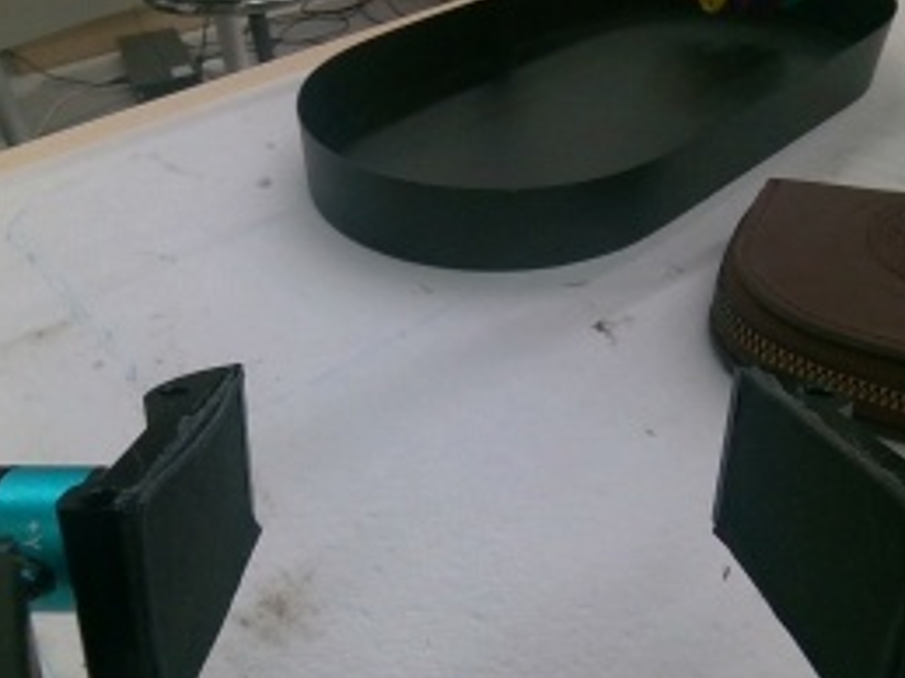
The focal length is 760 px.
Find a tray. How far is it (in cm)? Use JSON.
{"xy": [539, 120], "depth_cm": 33.0}
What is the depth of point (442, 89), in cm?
35.3
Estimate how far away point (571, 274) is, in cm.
25.0
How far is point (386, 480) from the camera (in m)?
0.192
